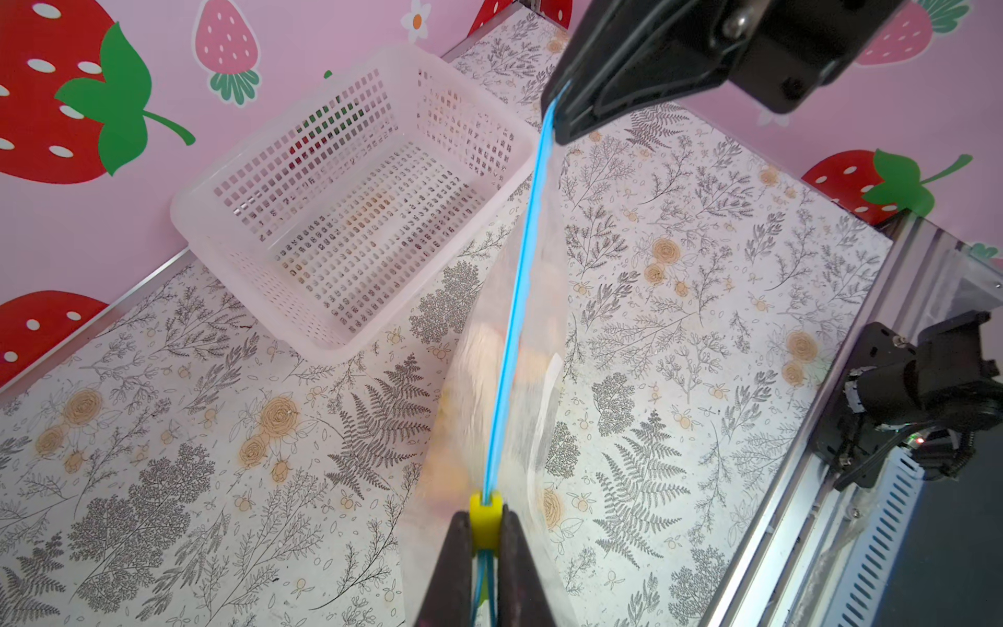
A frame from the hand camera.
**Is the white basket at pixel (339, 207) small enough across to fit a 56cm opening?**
yes

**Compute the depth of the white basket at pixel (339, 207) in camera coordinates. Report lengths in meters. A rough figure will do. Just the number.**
0.49

